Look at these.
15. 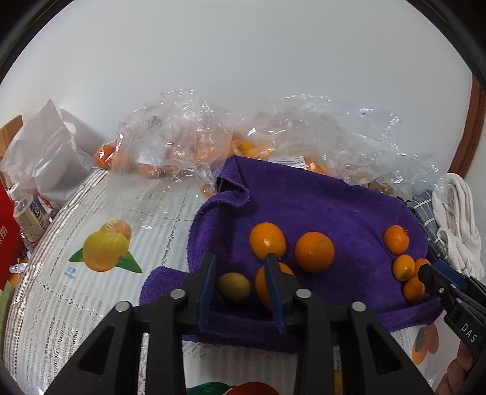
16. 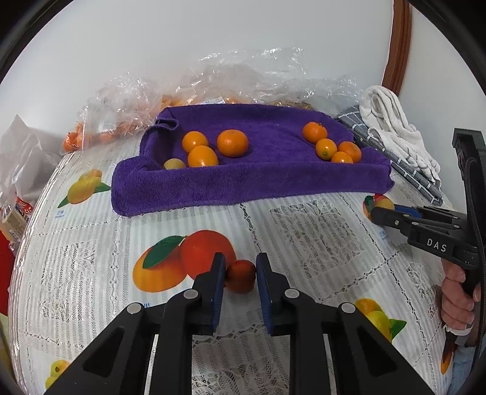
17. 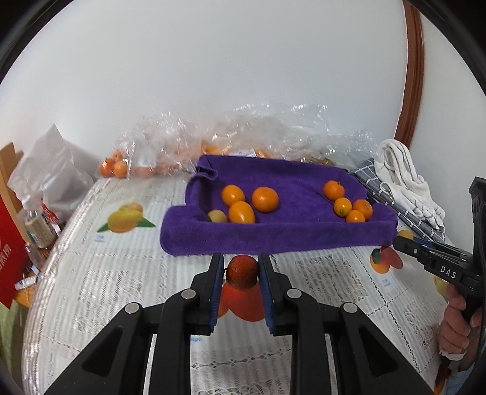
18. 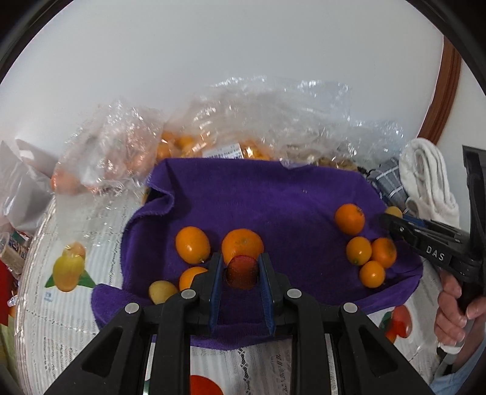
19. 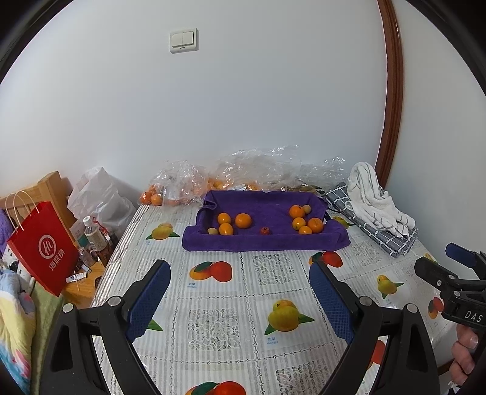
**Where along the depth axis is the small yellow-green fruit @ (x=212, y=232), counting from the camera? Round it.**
42 cm

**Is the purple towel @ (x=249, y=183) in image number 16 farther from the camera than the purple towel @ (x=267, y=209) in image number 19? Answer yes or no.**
no

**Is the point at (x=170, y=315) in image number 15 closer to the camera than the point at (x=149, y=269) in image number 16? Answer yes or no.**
yes

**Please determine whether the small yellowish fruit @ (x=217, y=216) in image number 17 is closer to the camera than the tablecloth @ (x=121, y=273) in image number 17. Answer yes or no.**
no

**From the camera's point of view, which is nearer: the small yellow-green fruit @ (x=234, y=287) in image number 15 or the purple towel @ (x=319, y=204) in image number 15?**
the small yellow-green fruit

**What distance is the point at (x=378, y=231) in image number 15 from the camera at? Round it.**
22 cm

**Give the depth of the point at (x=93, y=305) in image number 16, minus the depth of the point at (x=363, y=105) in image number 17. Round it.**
-34 cm

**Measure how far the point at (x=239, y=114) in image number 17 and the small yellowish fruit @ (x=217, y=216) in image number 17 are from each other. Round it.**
29 cm

